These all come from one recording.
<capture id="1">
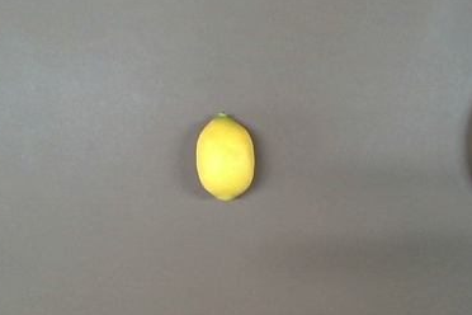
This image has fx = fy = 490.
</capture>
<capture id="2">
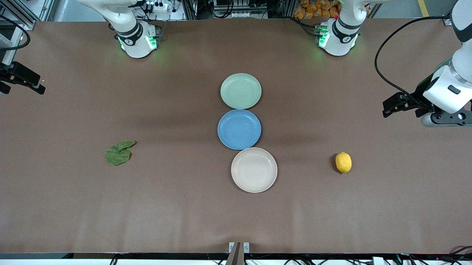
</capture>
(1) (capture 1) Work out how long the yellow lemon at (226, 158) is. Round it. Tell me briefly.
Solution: Taking its longest dimension, the yellow lemon at (226, 158) measures about 4in.
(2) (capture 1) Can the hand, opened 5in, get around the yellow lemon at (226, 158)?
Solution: yes
